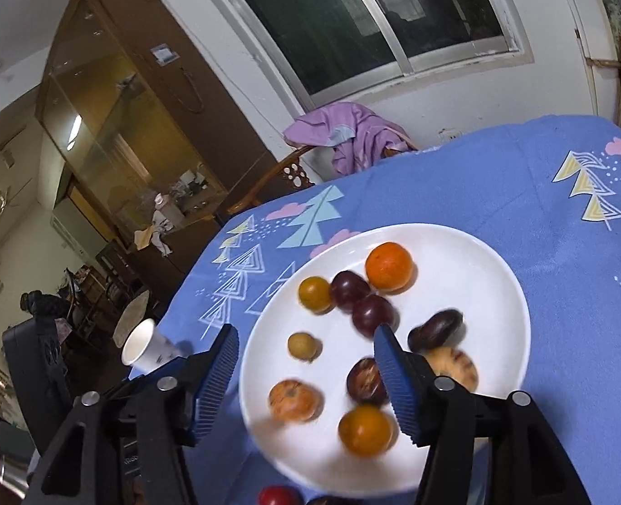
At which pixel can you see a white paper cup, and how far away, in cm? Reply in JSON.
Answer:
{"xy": [144, 350], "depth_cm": 29.4}

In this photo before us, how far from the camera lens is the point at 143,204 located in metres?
1.565

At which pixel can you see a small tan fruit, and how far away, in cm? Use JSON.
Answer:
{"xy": [303, 346], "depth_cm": 24.4}

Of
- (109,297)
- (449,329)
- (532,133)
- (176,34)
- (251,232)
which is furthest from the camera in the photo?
(109,297)

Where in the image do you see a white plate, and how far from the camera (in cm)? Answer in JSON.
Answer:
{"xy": [478, 257], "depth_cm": 21.4}

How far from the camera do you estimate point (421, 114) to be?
3.449 ft

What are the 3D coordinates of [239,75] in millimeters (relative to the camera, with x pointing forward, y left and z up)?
(1148, 345, 872)

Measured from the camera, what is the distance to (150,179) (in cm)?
135.2

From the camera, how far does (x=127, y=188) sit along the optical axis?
1.435 m

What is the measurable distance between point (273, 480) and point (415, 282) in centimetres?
23.0

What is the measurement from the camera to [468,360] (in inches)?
6.01

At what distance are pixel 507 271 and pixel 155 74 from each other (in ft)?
4.209

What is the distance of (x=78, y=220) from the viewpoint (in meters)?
3.301

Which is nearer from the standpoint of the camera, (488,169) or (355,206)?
(488,169)

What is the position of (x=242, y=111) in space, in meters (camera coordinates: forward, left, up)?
(1.291, 0.354, 0.735)

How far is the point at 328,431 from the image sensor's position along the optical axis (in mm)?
193

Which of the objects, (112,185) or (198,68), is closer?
(198,68)

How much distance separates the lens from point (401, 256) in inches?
9.78

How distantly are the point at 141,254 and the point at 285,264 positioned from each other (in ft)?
4.858

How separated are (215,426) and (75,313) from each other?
350.6 cm
